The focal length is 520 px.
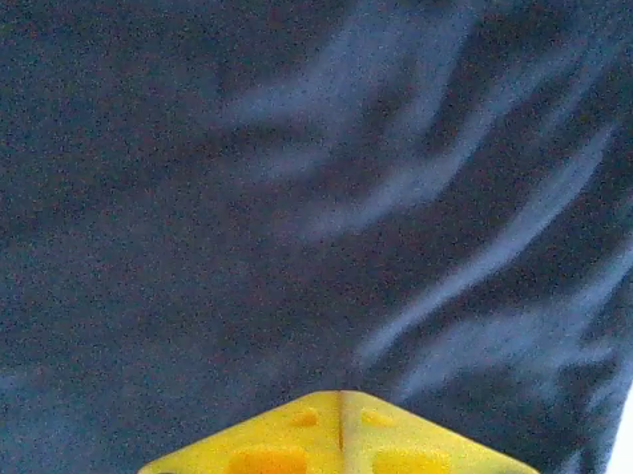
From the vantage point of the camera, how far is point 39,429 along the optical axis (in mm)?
220

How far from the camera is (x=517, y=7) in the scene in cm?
14.5

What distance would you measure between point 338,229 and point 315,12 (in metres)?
0.069

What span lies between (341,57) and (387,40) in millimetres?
15

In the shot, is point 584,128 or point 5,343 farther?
point 5,343

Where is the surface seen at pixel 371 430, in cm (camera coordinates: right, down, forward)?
(0.8, 2.8, 7.5)

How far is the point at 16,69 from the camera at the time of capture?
0.174m

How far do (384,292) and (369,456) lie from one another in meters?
0.112

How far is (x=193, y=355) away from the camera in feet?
0.659

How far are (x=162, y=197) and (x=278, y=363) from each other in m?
0.074

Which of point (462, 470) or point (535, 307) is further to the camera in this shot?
point (535, 307)

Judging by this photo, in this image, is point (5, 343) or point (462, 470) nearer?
point (462, 470)

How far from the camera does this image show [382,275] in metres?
0.178

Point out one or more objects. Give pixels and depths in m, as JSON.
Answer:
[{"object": "cloth", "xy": [242, 153], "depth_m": 0.173}]

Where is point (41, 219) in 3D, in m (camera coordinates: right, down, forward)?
(-0.099, -0.006, 0.190)

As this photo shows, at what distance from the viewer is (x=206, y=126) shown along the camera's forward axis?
172 millimetres

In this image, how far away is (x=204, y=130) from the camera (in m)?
0.172

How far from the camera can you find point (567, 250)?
16.6 centimetres
